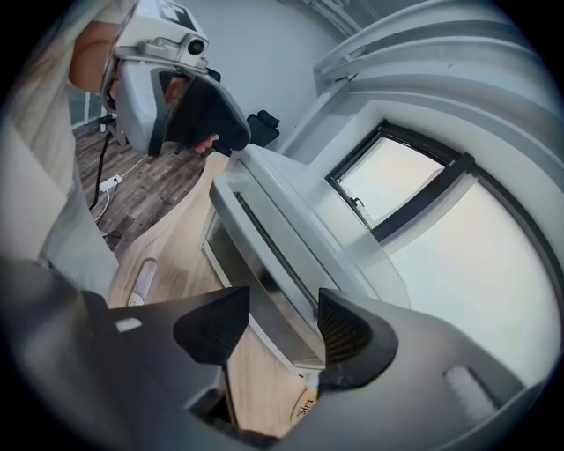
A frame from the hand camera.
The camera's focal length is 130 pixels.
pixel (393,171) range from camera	87.7cm.
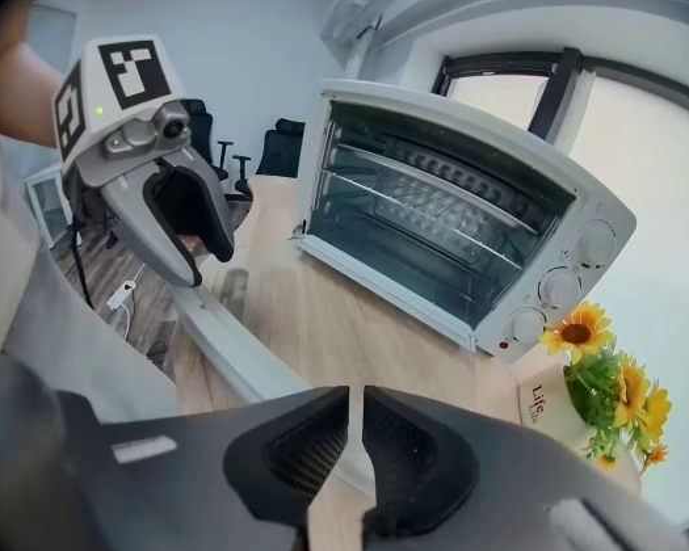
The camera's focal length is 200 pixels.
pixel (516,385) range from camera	21.8cm.
